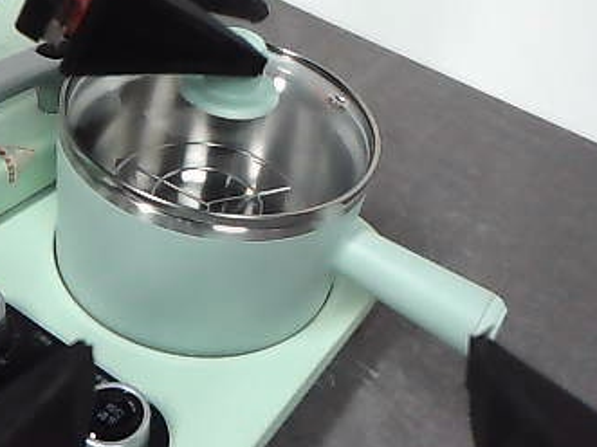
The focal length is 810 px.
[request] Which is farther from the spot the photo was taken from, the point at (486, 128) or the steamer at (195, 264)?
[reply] I'd go with the point at (486, 128).
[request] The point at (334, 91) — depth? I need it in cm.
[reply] The depth is 42 cm.
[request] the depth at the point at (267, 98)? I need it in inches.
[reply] Roughly 15 in from the viewpoint.
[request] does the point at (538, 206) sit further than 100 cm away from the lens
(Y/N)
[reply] N
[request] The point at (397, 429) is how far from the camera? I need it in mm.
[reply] Close to 463 mm.
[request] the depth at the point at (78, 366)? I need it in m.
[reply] It's 0.11 m away.
